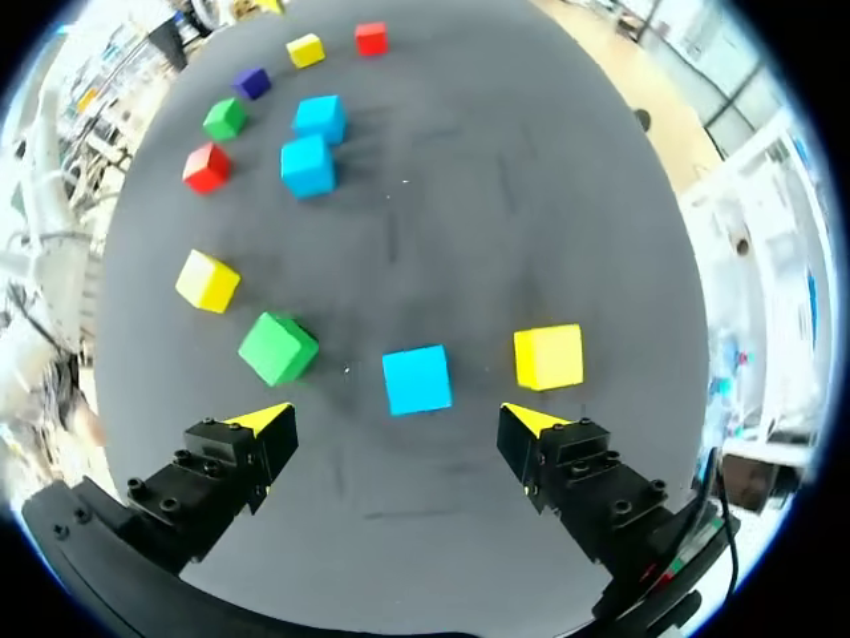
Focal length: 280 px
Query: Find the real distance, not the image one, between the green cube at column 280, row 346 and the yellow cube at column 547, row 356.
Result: 13.8 cm
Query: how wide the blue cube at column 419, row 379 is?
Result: 3.1 cm
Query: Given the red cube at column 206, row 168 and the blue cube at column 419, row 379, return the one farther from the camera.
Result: the red cube
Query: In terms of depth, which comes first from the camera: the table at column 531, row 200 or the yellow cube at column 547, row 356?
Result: the yellow cube
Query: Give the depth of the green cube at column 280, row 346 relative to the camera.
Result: 13.5 cm
